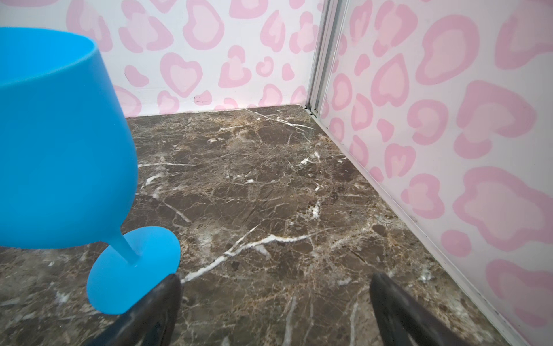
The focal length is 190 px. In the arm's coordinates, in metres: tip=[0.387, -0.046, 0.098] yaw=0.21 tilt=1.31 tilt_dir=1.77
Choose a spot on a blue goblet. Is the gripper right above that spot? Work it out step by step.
Blue goblet: at (70, 163)
Spot straight below the gripper: (265, 331)
Gap right in the image ≈ -0.084 m
Gap up in the image ≈ 0.024 m
Image right, in the arm's axes = (cos(yaw), sin(yaw)) = (cos(0.21), sin(0.21)) = (0.978, 0.208)
Image up, in the arm's axes = (-sin(yaw), cos(yaw)) = (-0.208, 0.978)
Move = gap right · image right + gap up · image up = -0.084 · (0.978, 0.208) + 0.024 · (-0.208, 0.978) = (-0.087, 0.006) m
Target = tip + move = (0.387, -0.046) + (-0.087, 0.006) = (0.300, -0.040) m
Distance to move = √((-0.087)² + 0.006²) = 0.087 m
Lined up (within 0.02 m)? 0.087 ≥ 0.02, so no
